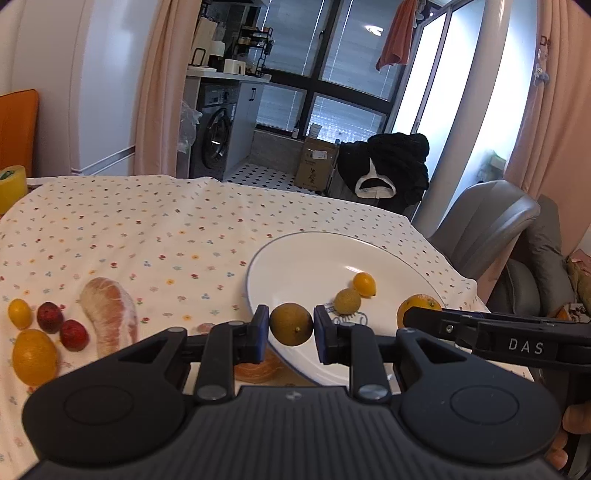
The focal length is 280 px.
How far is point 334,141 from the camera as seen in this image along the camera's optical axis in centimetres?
261.1

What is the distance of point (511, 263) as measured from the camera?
1.027 metres

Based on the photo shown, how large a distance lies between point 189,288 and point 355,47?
274.7cm

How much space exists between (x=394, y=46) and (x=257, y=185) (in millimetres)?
1591

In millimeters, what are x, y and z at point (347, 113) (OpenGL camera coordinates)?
(527, 1313, -2462)

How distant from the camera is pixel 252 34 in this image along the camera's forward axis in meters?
2.037

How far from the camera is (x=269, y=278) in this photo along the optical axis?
250 millimetres

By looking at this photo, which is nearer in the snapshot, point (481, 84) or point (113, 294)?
point (113, 294)

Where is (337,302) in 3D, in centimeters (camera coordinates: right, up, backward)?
(4.1, -5.3, -25.4)

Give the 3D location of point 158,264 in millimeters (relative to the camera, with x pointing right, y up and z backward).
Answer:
(-139, -18, -259)

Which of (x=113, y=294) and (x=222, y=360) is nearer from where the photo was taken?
(x=222, y=360)

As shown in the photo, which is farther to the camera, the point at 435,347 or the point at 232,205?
the point at 232,205

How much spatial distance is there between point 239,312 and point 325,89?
264.4 cm

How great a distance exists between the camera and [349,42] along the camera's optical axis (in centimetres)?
204.9

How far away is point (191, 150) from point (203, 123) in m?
0.189

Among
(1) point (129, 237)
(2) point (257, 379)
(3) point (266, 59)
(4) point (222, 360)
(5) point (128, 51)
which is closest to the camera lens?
(4) point (222, 360)

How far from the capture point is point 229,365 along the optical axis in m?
0.072

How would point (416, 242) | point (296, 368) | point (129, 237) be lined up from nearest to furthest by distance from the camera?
point (296, 368) → point (129, 237) → point (416, 242)

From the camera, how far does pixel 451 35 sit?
3.868 feet

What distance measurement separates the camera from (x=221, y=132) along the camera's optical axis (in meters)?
1.730

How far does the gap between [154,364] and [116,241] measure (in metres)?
0.260

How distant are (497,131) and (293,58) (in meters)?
2.076

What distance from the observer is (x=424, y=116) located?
1.555 m
